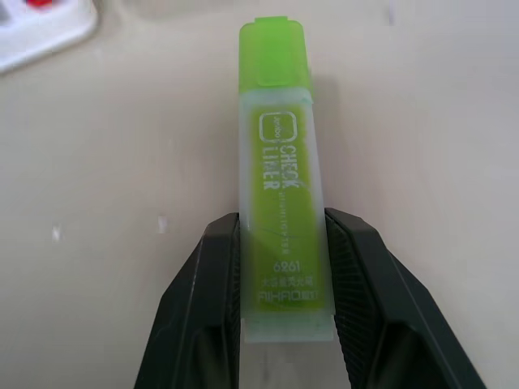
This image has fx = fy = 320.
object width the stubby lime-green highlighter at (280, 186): 0.9 inches
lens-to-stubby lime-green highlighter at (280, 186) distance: 3.4 inches
